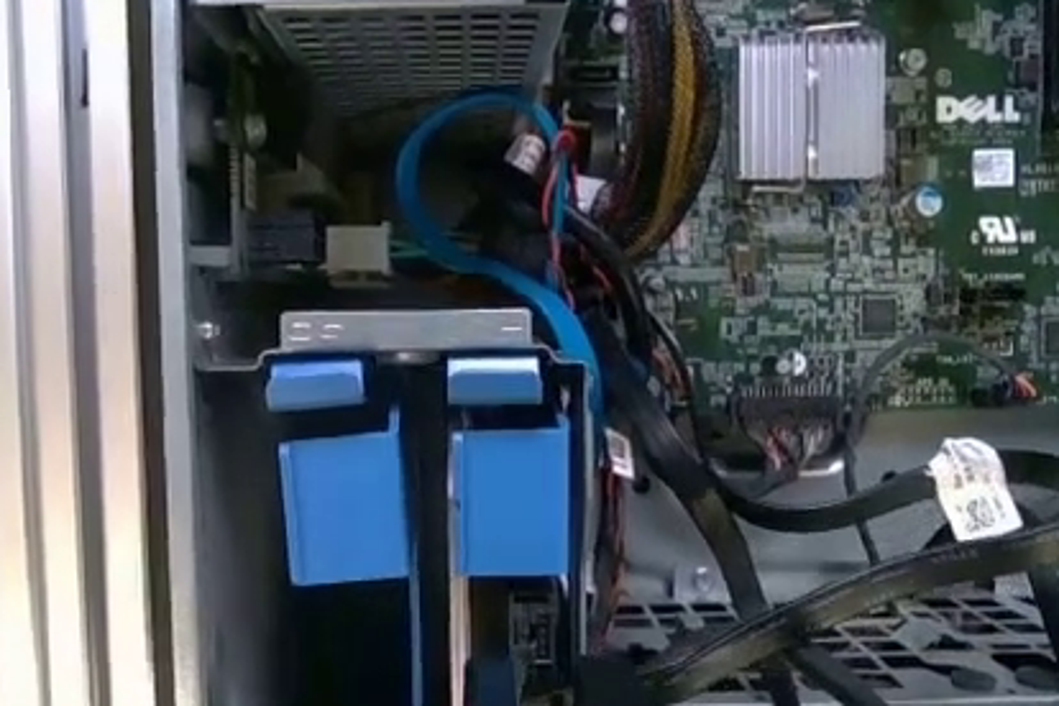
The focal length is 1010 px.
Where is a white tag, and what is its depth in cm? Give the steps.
Location: (973, 492)
Opposite edges: (941, 500), (1003, 477)
Span in pixels = √((1003 − 941)² + (500 − 477)²) = 66 px
Real span ≈ 1.4 cm
Depth = focal length × real span ÷ span in pixels = 1010 × 1.4 ÷ 66 = 21.4 cm
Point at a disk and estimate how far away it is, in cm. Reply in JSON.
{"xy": [512, 507], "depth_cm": 18.0}
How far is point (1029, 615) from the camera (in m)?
0.303
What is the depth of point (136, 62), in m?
0.164
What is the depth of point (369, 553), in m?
0.180
